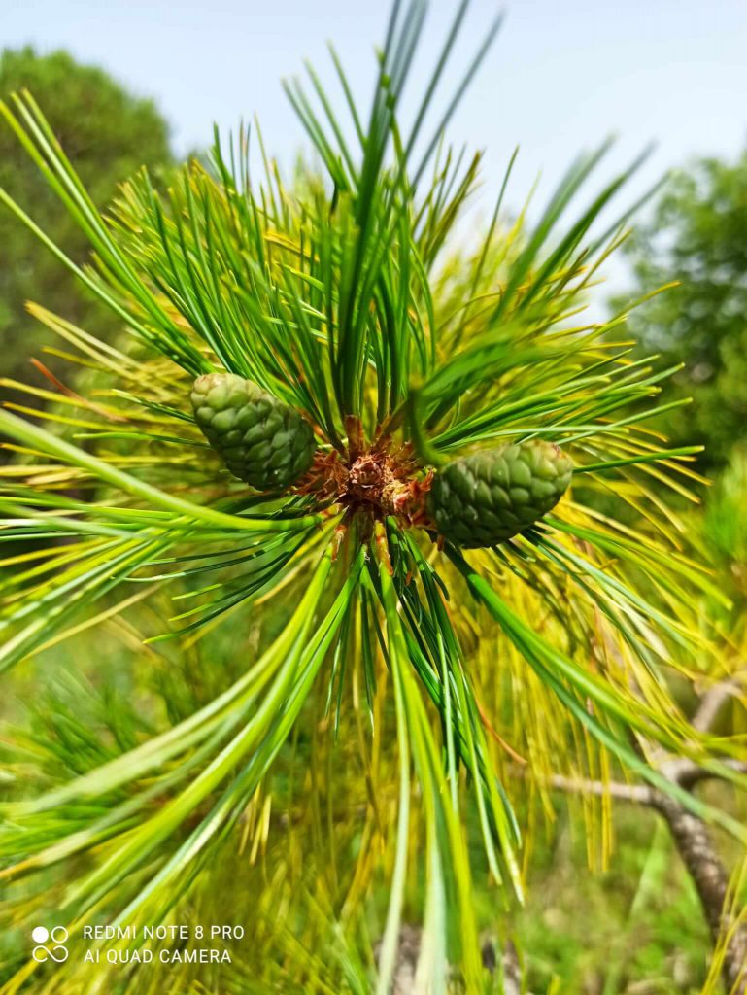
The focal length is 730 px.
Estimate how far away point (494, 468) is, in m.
0.203
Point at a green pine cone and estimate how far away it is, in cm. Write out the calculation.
Pixel: (497, 492)
Endpoints: (432, 520), (570, 461)
Apparent size = √((570 - 432)² + (520 - 461)²) = 150 px
Real size ≈ 4.2 cm
Depth = focal length · real size / apparent size = 730 · 4.2 / 150 = 20.4 cm
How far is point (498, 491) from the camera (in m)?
0.201
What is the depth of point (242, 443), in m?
0.213
